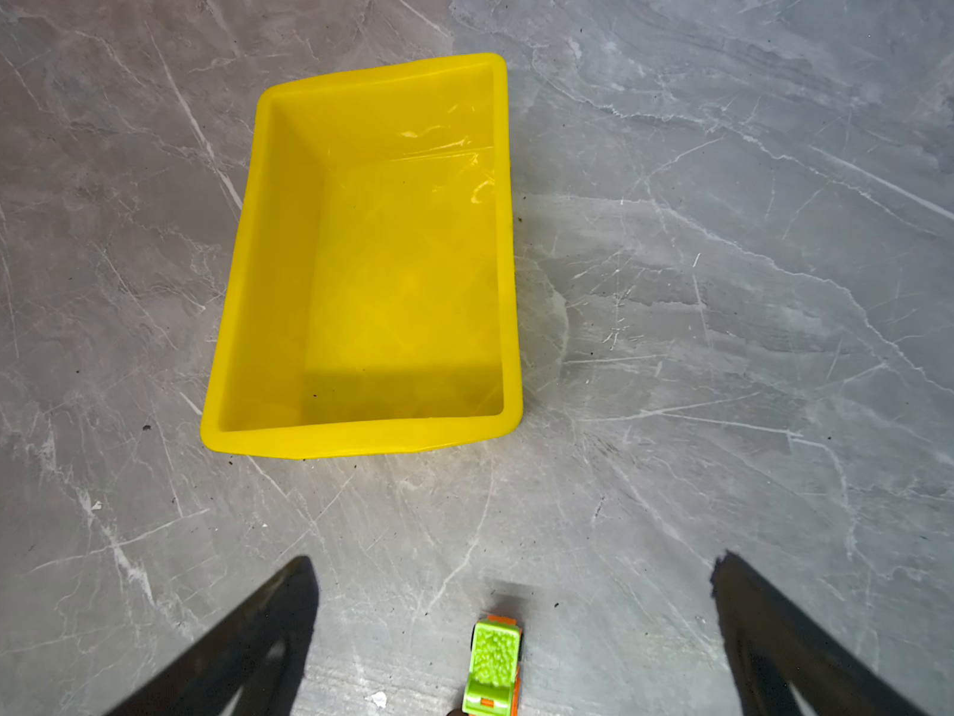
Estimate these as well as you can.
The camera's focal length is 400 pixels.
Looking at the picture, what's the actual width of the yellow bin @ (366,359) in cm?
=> 17.4
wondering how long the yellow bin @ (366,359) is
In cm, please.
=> 24.9
